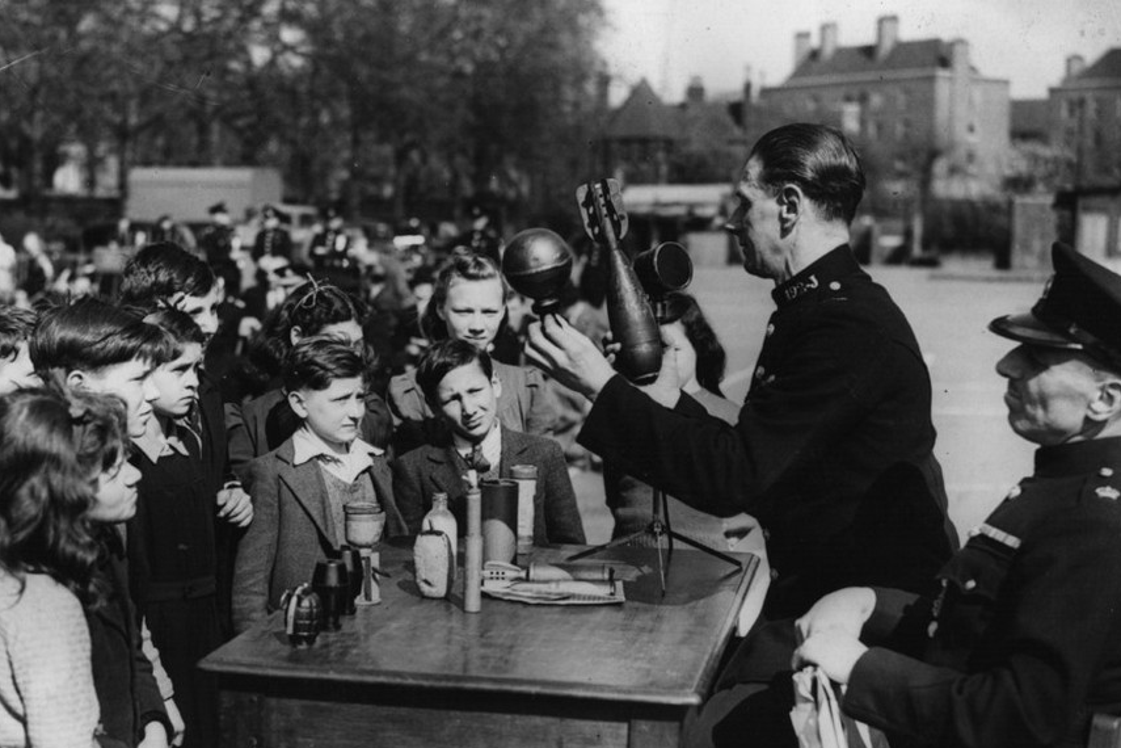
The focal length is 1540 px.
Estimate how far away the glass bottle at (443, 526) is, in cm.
363.1
